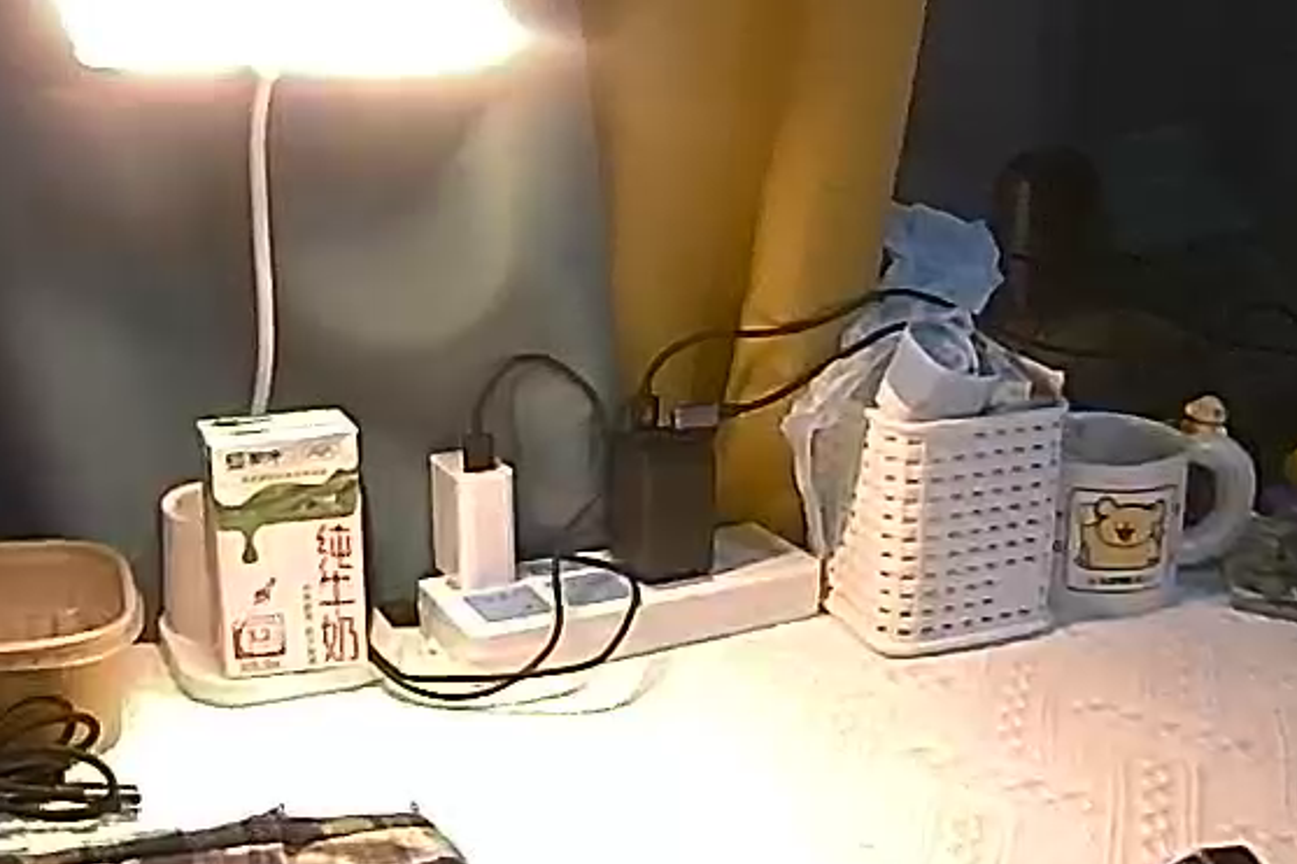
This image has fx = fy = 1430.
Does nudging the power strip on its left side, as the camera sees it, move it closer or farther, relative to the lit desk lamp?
farther
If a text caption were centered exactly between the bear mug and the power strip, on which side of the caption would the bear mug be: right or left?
right
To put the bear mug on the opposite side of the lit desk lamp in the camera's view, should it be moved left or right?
left
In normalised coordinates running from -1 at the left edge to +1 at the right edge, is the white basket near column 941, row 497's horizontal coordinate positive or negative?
positive
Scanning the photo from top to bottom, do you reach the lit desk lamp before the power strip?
yes
